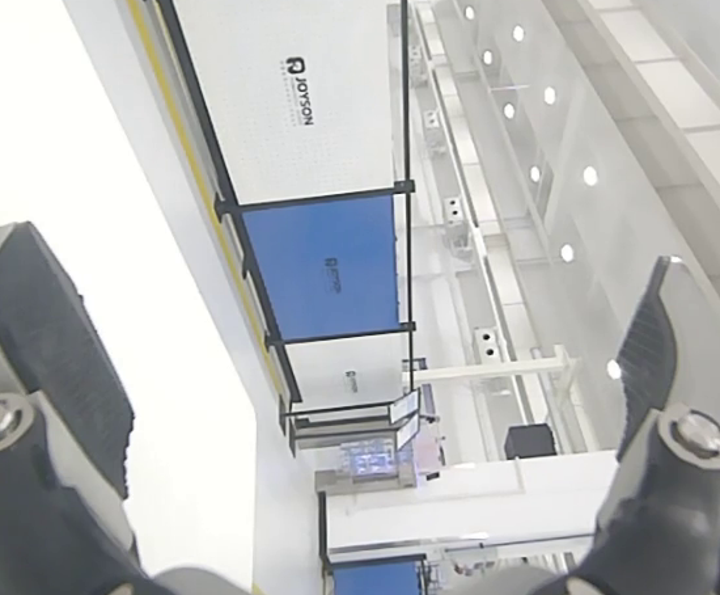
Is it pixel 55,227 or pixel 368,286 that's closer to the camera? Answer in a sentence.
Between pixel 55,227 and pixel 368,286, the one closer to the camera is pixel 55,227.
Report the depth value at pixel 563,43. No need to be exact. Answer in a sentence.
From the lens, pixel 563,43 is about 5.2m away.
Along the camera's optical axis, how much farther is pixel 509,367 than pixel 56,212? No need to be exact. Answer in a sentence.
The depth of pixel 509,367 exceeds that of pixel 56,212 by 5.0m.
Taking depth into account, what's the distance between pixel 56,212 and pixel 563,43? No need to be exact. Answer in a sentence.
Going straight from pixel 56,212 to pixel 563,43 covers 5.7m.
What's the camera depth reading for pixel 500,346? No need to be exact. Answer in a sentence.
The z-distance from the camera to pixel 500,346 is 5.7m.
